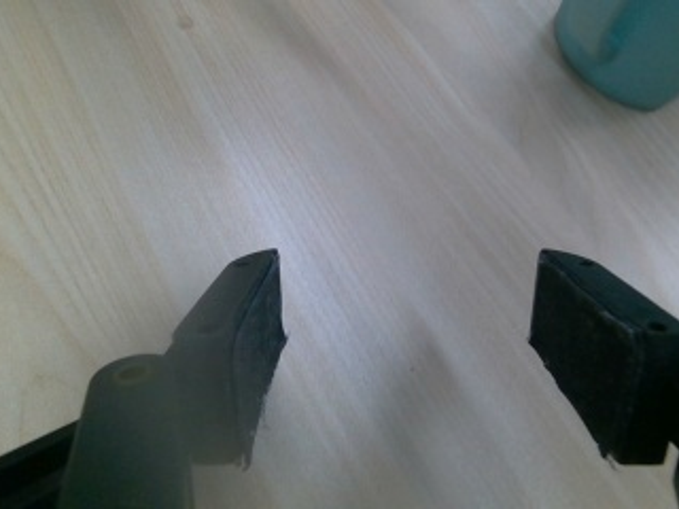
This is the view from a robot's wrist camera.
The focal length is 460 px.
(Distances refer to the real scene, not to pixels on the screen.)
1. How far is point (455,278) to point (368,329)?
about 3.4 centimeters
2. Taking depth into account, what's the distance between point (412,334) and point (654,124)?
about 14.6 centimeters
3. please estimate depth for point (436,270)
about 14.5 centimeters
